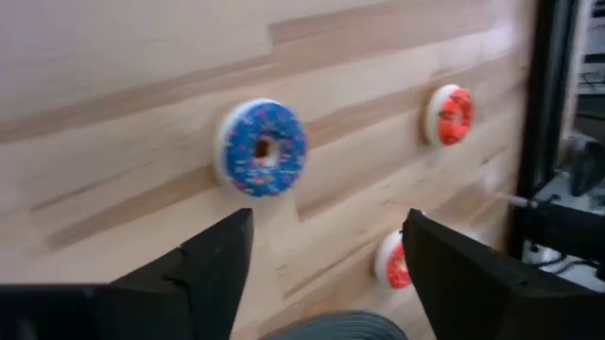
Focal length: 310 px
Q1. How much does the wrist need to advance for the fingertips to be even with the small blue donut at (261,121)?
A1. 4.1 centimetres.

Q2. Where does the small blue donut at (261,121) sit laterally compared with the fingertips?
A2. 3.0 centimetres left.

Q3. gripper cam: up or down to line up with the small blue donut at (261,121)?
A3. Up.

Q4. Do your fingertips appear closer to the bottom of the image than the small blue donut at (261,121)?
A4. Yes.

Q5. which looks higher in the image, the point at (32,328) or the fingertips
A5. The fingertips.

